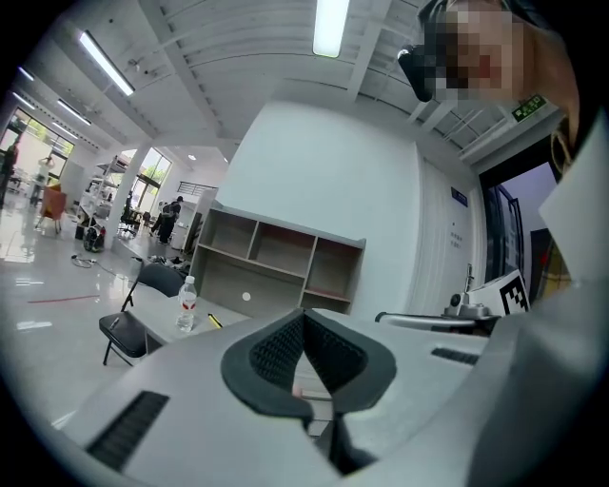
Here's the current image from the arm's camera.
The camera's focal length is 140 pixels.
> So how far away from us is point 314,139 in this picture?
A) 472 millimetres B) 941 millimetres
B) 941 millimetres
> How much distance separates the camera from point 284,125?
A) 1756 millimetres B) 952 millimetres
B) 952 millimetres
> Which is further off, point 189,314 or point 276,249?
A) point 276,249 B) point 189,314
A) point 276,249
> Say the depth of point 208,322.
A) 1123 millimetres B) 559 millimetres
B) 559 millimetres
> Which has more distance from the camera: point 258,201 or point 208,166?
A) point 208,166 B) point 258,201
A) point 208,166
